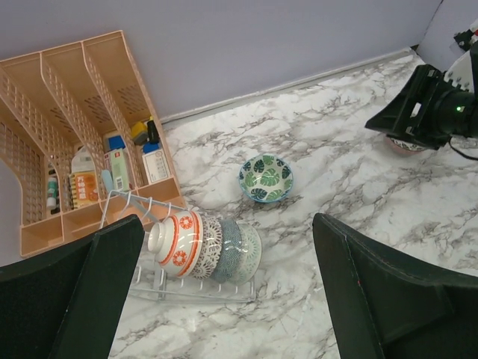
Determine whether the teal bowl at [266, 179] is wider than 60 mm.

Yes.

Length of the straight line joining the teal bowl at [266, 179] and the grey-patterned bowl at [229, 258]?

They're about 274 mm apart.

